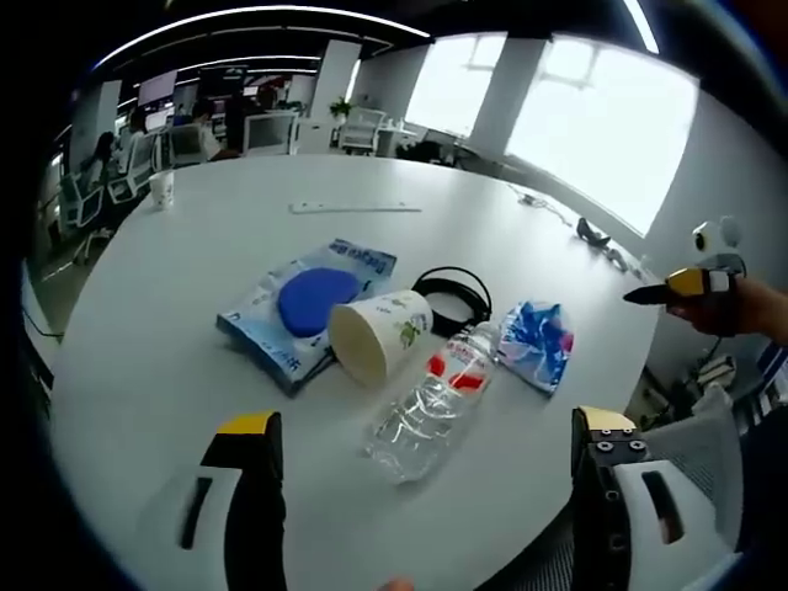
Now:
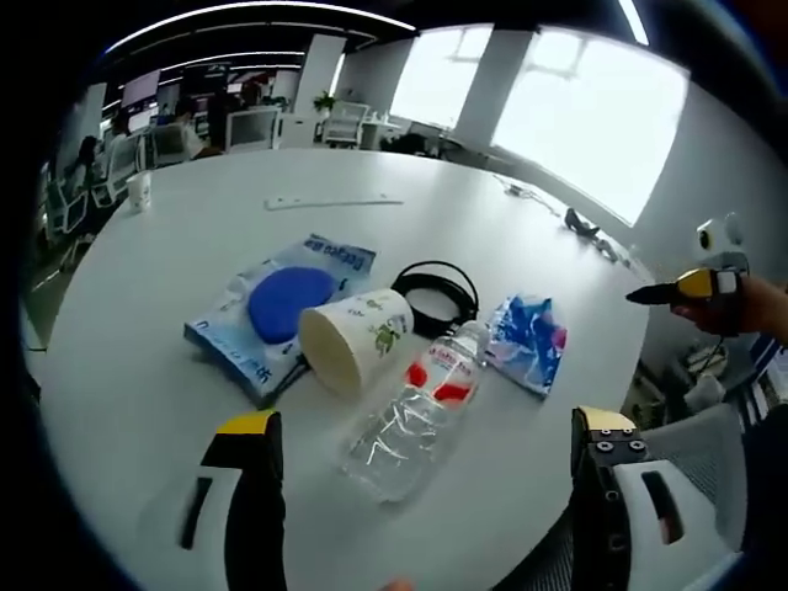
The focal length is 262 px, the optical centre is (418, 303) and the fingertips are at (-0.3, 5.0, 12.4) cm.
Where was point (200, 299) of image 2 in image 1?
[227, 295]
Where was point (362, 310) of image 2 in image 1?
[389, 308]
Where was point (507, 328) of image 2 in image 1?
[518, 331]
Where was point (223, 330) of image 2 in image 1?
[254, 323]
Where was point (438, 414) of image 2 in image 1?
[455, 401]
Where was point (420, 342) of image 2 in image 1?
[437, 340]
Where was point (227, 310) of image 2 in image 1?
[258, 304]
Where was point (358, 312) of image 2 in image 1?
[385, 309]
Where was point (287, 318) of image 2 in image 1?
[315, 314]
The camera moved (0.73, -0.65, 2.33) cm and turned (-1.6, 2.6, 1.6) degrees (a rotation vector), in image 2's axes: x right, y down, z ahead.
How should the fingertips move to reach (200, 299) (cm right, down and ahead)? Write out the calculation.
In image 1: (227, 295)
Lens distortion: too large to triangulate
Estimated depth ≈ 21.4 cm
Right of the camera ≈ -24.3 cm
Down from the camera ≈ -0.4 cm
From the fingertips = (right, down, depth) - fingertips = (-24.3, -0.4, 21.4) - (-0.3, 5.0, 12.4) = (-24.0, -5.4, 9.0) cm
Is that point where the fingertips would close? no
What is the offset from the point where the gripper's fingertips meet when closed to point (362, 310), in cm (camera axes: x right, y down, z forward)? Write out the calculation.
In image 1: (389, 308)
Lens distortion: small
Corrected for the turn = (389, 308) rotated by (1.6, -2.6, -1.6) degrees = (377, 302)
Parallax in x = 377 - 362 = 15 px
Pixels from centre = 377 - 418 = -41 px
Depth = (focal length × move right - pixels from centre × move ahead) / parallax = (262 × 0.73 - (-41) × 2.33) / 15 = (191.26 - (-95.53)) / 15 = 286.79 / 15 = 19.1 cm
Right of the camera = (x - centre x) × depth / focal length = (362 - 418) × 19.1 / 262 = -4.1 cm
Down from the camera = (y - centre y) × depth / focal length = (310 - 303) × 19.1 / 262 = 0.5 cm
From the fingertips = (right, down, depth) - fingertips = (-4.1, 0.5, 19.1) - (-0.3, 5.0, 12.4) = (-3.8, -4.5, 6.7) cm
Is that point where the fingertips would close? no
